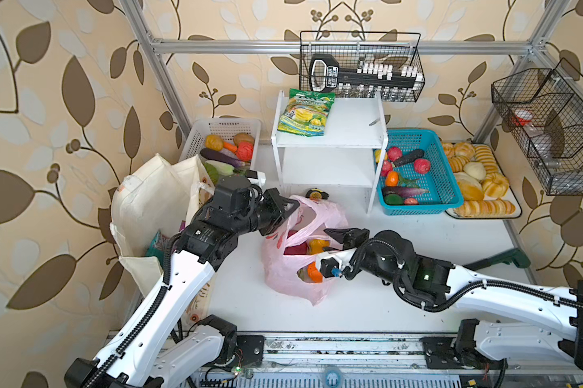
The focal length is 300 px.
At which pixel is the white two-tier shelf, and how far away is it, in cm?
(341, 158), 96.2 cm
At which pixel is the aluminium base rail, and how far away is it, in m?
(290, 363), 0.739 m
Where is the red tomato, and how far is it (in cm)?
(245, 150), 109.1 cm
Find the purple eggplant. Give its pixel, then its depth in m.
(209, 154), 1.136 m
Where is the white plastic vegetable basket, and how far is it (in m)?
(194, 144), 1.115 m
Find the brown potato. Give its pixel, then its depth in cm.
(212, 143), 113.9 cm
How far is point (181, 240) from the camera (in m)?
0.503
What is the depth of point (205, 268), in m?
0.480
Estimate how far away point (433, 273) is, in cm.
54.9
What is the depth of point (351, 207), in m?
1.004
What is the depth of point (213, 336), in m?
0.624
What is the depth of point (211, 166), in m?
1.067
